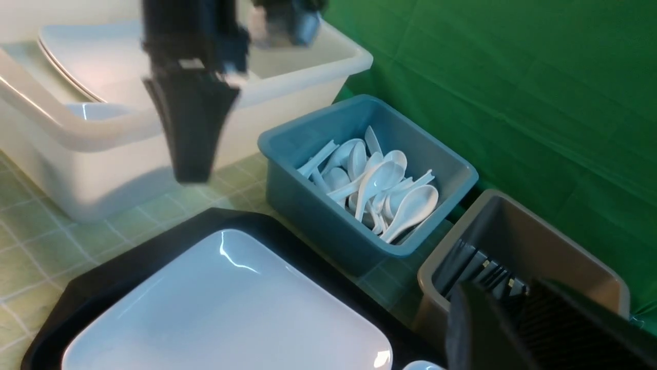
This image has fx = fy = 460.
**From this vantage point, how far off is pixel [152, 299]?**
44.7 cm

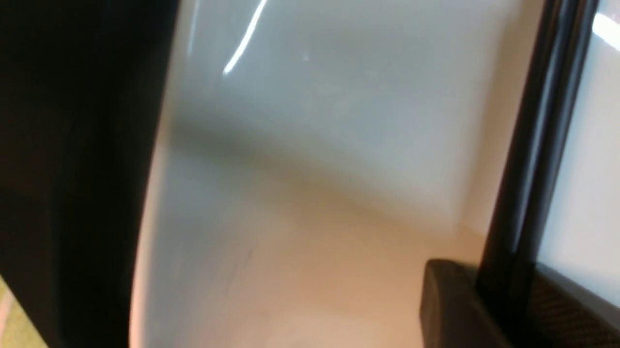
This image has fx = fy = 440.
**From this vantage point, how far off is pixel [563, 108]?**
9.0 cm

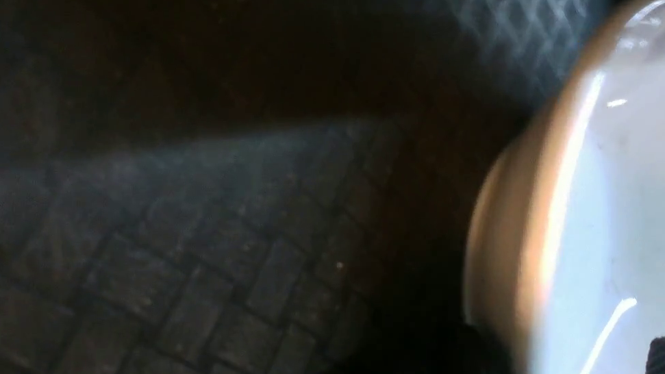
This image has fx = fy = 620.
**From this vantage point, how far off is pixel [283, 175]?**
9.1 cm

